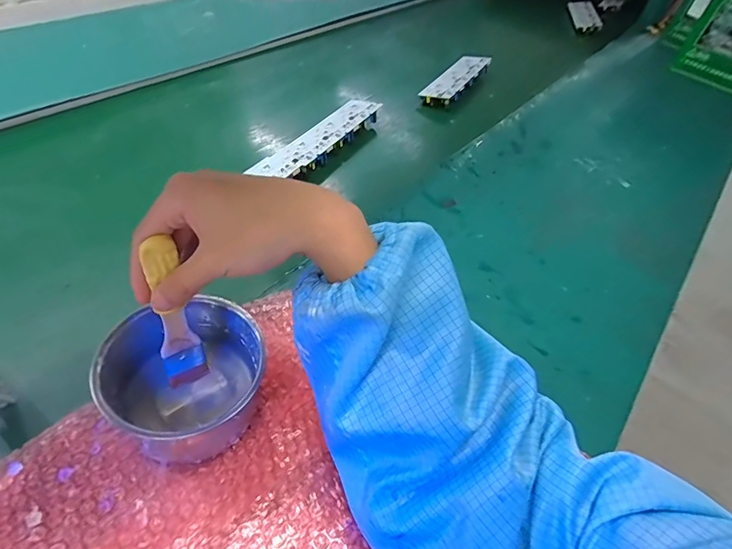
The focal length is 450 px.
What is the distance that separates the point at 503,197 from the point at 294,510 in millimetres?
498

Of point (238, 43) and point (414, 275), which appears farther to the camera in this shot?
point (238, 43)

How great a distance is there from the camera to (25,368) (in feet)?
1.26

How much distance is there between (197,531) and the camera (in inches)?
11.88

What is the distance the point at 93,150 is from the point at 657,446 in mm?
1584

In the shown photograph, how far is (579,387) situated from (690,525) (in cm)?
22.1

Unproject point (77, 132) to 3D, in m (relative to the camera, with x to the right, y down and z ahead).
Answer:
(-0.437, -0.214, 0.646)

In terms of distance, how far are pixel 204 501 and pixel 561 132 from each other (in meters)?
0.83

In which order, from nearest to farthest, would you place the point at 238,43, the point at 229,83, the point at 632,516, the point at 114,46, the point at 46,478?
1. the point at 632,516
2. the point at 46,478
3. the point at 229,83
4. the point at 114,46
5. the point at 238,43

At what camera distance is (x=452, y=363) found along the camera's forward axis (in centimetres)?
26.6

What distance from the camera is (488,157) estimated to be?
726 millimetres

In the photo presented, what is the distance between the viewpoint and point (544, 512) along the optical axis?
0.27 meters

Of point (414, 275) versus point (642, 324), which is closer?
point (414, 275)

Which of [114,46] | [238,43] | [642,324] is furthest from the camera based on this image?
[238,43]

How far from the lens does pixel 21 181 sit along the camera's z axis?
22.03 inches

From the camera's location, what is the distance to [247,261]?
0.26 metres

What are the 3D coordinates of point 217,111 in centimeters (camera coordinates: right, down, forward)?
(-25.3, -27.6, 74.0)

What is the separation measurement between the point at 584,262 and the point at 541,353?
16.2cm

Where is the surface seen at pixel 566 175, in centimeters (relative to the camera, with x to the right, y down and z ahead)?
(31.4, -15.7, 73.0)

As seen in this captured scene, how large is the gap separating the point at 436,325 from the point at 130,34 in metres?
1.05

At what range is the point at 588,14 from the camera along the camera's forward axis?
1.35m

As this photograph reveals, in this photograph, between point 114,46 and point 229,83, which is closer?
point 229,83

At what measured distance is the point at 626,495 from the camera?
10.05 inches
